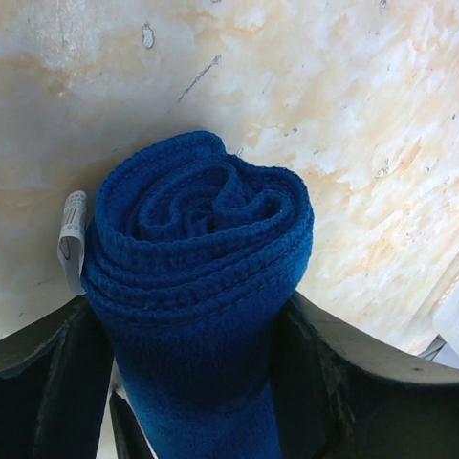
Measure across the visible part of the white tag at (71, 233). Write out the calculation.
Physical span: about 2.8 cm
Endpoints: (70, 290), (73, 192)
Span in pixels = sqrt((73 - 70)^2 + (290 - 192)^2) = 98 px
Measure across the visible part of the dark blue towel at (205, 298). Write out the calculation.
Physical span: about 5.4 cm
Endpoints: (82, 280), (280, 309)
Span in pixels = sqrt((280 - 82)^2 + (309 - 280)^2) = 200 px
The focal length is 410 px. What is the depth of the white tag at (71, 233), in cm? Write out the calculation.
Depth = focal length * physical span / span in pixels = 410 * 2.8 / 98 = 11.7 cm
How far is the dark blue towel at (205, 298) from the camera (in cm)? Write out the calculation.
Depth = focal length * physical span / span in pixels = 410 * 5.4 / 200 = 11.1 cm
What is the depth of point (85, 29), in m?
0.10
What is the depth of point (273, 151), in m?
0.16
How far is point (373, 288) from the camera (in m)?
0.32
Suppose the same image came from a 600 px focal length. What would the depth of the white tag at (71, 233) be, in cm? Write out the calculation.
Depth = focal length * physical span / span in pixels = 600 * 2.8 / 98 = 17.1 cm
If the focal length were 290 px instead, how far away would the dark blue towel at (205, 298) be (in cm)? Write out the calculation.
Depth = focal length * physical span / span in pixels = 290 * 5.4 / 200 = 7.8 cm
